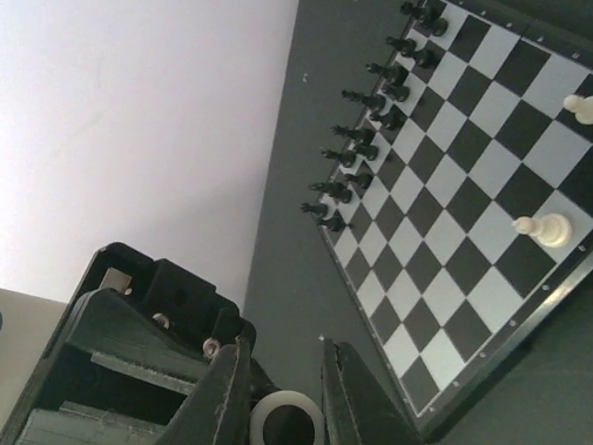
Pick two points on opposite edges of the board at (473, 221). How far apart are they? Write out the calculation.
True size ~ 27.5 cm
Opposite edges: (393, 377), (571, 35)
Size in the image = sqrt((571 - 393)**2 + (377 - 35)**2) = 386 px
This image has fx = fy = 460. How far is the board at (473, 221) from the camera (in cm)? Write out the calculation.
Distance from the camera = focal length * true size / size in the image = 460 * 27.5 / 386 = 32.8 cm
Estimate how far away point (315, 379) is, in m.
0.508
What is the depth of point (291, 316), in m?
0.585
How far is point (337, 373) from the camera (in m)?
0.074
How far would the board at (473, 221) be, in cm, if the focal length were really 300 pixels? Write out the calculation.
Distance from the camera = focal length * true size / size in the image = 300 * 27.5 / 386 = 21.4 cm
